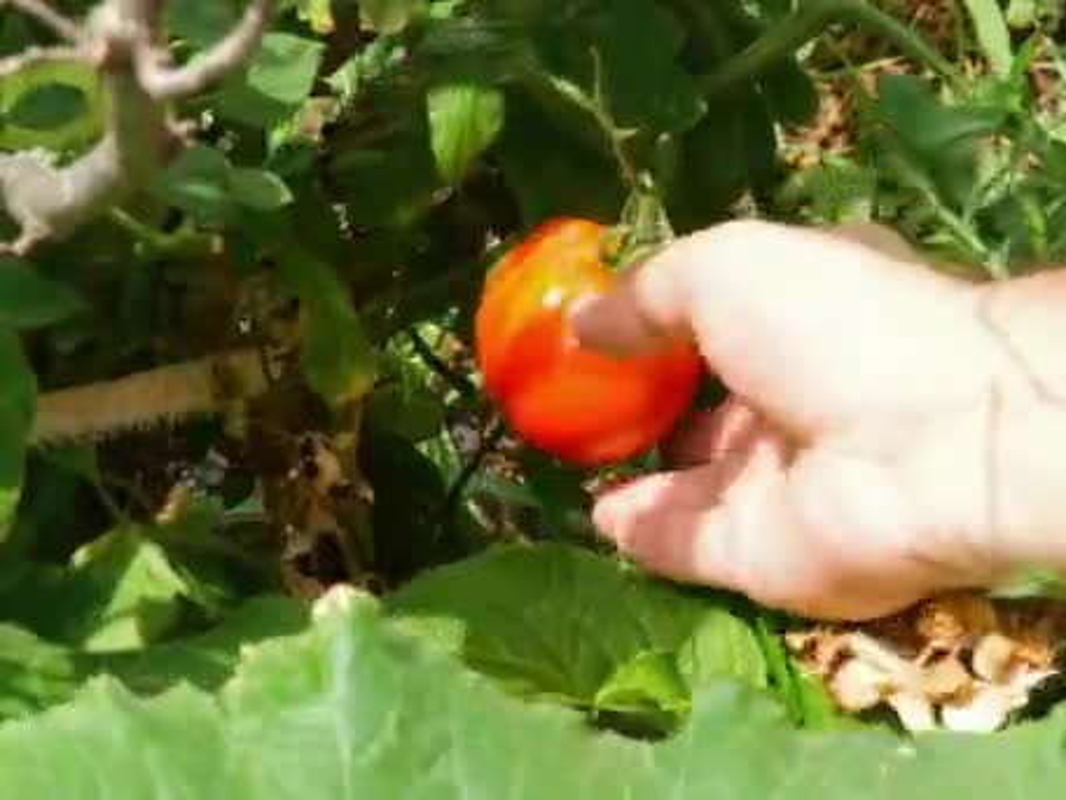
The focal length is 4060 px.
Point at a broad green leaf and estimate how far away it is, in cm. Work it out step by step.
Position in the image: (573, 621)
Edges: (396, 597), (756, 649)
Size in the image = √((756 - 396)² + (649 - 597)²) = 364 px
Real size ≈ 10.9 cm
Distance from the camera = focal length · real size / size in the image = 4060 · 10.9 / 364 = 121.6 cm
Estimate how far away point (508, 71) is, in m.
1.23
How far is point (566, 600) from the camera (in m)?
1.22
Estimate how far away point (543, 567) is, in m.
1.22
